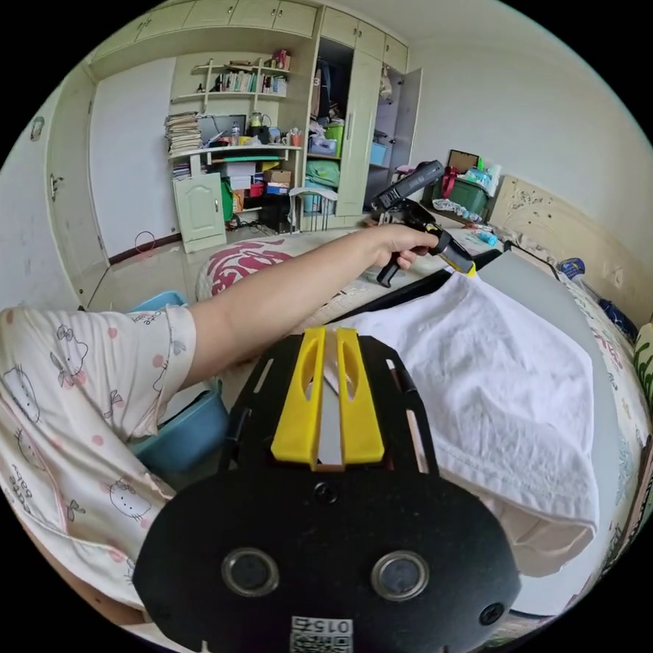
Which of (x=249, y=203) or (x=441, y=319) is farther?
(x=249, y=203)

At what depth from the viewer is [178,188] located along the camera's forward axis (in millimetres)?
1563

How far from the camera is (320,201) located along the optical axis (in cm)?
270.1

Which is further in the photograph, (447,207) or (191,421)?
(447,207)

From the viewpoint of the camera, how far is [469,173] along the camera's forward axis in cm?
169.6

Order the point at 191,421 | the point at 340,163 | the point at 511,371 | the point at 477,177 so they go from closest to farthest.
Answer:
the point at 511,371 < the point at 191,421 < the point at 477,177 < the point at 340,163

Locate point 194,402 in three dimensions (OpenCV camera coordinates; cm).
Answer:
(-30.3, 17.1, 40.4)

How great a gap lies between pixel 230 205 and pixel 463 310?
2.787 meters

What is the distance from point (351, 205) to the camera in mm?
2895

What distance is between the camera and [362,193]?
2.832 meters

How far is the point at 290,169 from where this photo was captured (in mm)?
2235

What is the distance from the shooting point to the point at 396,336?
0.227 meters

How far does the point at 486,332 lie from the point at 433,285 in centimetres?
13.7

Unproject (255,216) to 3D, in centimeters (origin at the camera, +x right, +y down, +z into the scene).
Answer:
(-104.5, -161.9, 273.5)

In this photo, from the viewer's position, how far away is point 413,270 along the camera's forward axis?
38.0 centimetres

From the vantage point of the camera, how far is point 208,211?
190.7cm

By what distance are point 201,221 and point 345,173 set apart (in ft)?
6.515

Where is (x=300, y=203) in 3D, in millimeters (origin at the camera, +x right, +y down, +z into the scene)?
(-338, -1577, 2402)

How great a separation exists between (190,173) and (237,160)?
0.563m

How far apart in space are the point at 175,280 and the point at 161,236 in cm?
136.8

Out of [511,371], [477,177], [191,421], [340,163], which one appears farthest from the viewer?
[340,163]

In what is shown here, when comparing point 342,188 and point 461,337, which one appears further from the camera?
point 342,188

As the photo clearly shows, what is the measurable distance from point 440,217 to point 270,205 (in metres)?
2.098
